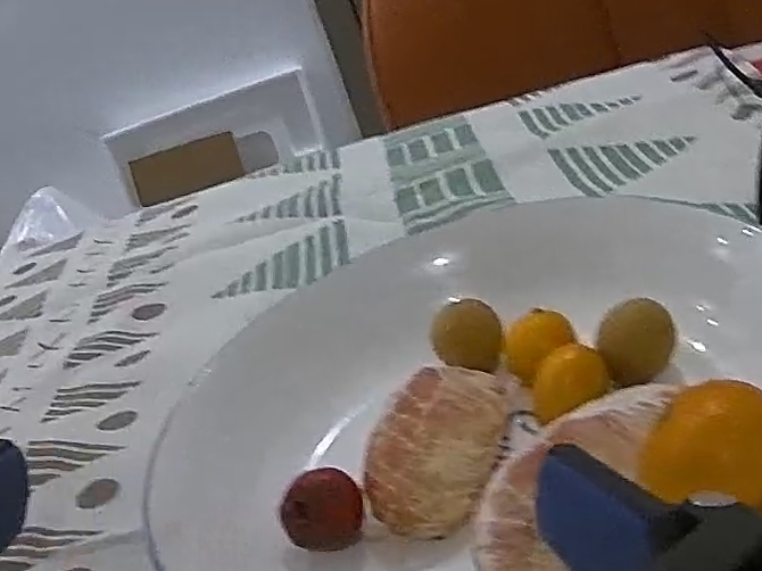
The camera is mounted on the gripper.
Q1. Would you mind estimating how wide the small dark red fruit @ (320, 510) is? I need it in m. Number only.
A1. 0.024

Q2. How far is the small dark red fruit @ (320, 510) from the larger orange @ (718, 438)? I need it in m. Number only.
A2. 0.110

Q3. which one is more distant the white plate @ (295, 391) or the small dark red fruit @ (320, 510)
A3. white plate

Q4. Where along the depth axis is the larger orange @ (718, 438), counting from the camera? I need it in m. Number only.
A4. 0.173

